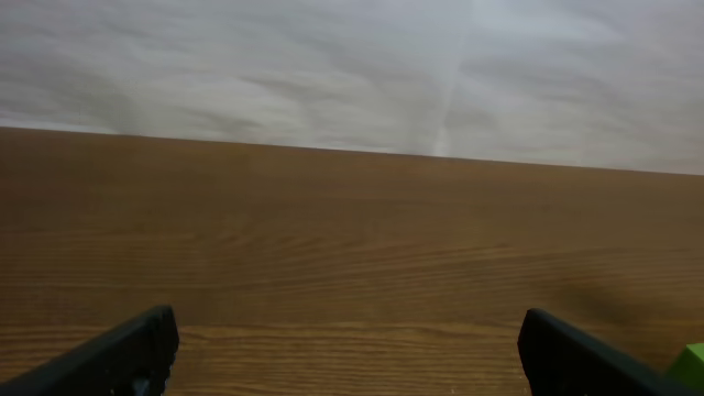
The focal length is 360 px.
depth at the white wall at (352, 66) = 57.4 cm
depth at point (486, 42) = 57.3 cm
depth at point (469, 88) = 61.0 cm
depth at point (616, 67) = 61.3 cm
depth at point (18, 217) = 38.3 cm
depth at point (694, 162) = 74.0 cm
